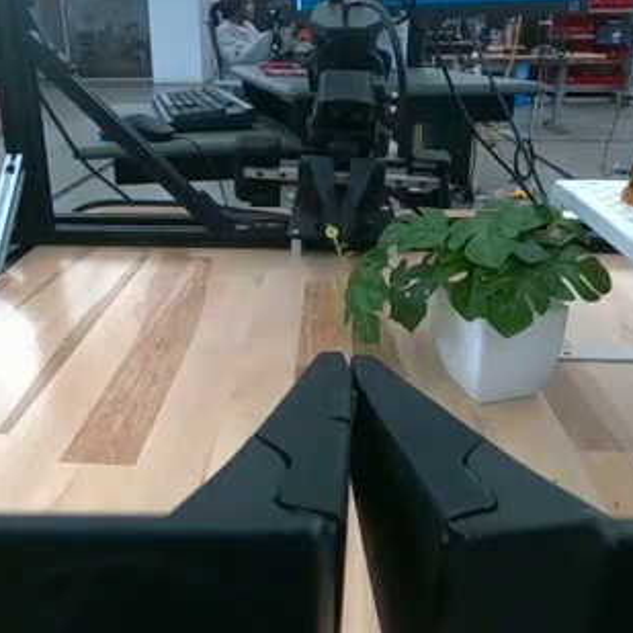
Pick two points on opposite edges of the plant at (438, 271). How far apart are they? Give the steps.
Actual size ≈ 15.7 cm
Opposite edges: (351, 276), (601, 264)
Size in pixels = √((601 − 351)² + (276 − 264)²) = 250 px
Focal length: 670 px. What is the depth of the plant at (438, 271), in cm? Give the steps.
Distance from the camera = focal length × actual size / size in pixels = 670 × 15.7 / 250 = 42.1 cm
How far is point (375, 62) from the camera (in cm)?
58.4
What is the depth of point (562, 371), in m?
0.493
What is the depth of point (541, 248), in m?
0.399
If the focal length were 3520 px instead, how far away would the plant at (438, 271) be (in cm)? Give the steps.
Distance from the camera = focal length × actual size / size in pixels = 3520 × 15.7 / 250 = 221.1 cm
